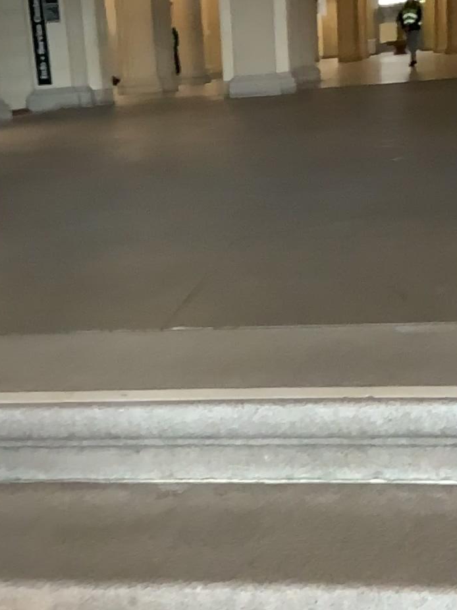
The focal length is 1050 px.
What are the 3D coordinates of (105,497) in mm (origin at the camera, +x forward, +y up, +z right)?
(1667, -304, -195)

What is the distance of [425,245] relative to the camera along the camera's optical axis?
2.71 metres

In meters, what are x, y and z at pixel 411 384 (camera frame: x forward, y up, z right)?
(1.64, -0.12, 0.28)

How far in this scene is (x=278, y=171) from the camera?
435 centimetres

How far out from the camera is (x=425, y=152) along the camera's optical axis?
4697 mm

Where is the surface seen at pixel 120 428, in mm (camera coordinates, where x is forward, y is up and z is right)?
(1704, -200, -176)

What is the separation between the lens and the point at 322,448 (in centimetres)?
166

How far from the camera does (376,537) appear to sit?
58.5 inches

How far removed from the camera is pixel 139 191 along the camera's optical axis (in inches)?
161

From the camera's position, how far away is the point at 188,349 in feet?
6.22

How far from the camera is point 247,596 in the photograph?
1.37 metres

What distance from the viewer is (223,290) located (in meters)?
2.35
